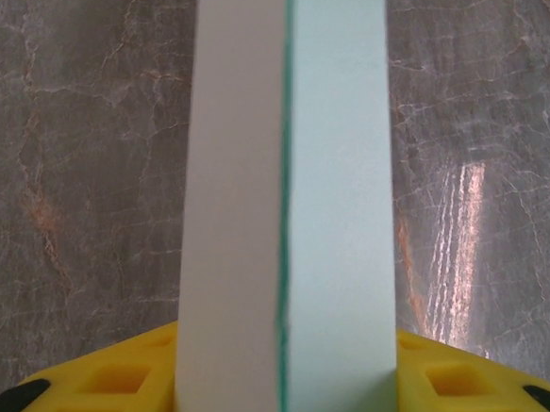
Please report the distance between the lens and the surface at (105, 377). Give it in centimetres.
about 7.0 cm

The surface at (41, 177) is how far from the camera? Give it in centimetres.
about 17.3 cm

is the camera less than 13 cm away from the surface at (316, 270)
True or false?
true

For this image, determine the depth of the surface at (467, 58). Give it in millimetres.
about 192 mm

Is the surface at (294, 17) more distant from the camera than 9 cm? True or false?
false

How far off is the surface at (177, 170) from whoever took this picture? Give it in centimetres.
about 17.7 cm

